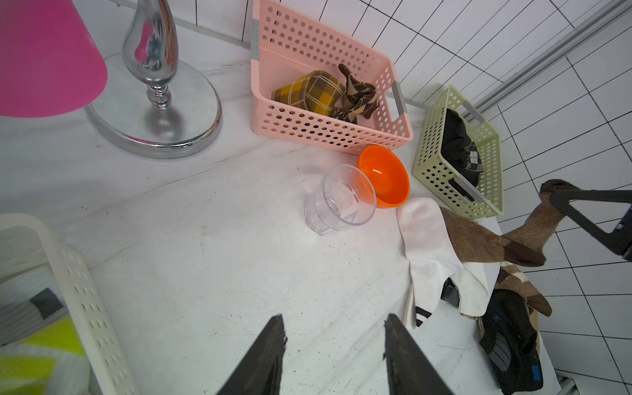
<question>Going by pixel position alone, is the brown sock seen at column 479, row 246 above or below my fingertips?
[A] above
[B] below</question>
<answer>A</answer>
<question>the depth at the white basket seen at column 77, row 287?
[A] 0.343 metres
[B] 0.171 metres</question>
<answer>B</answer>
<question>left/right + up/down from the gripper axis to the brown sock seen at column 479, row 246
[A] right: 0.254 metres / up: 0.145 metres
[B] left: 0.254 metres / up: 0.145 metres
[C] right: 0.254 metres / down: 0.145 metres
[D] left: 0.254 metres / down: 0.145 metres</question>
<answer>C</answer>
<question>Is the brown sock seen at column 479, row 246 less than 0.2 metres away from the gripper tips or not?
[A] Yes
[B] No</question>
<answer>B</answer>
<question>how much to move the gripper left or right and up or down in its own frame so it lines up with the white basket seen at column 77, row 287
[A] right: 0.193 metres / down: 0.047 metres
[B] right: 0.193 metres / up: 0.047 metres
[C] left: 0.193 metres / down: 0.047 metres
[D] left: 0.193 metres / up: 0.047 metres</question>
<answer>C</answer>
